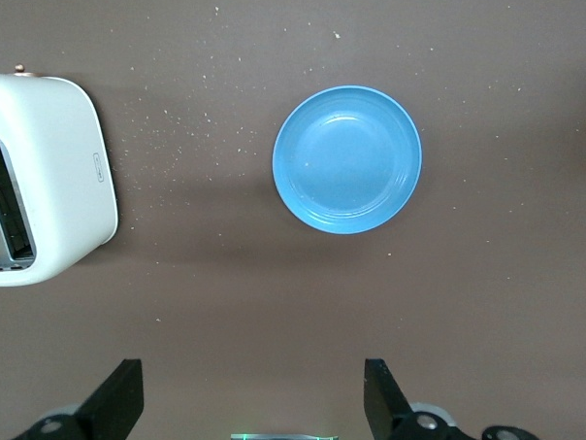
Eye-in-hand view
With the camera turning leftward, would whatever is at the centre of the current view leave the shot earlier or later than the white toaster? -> earlier
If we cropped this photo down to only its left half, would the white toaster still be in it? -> yes
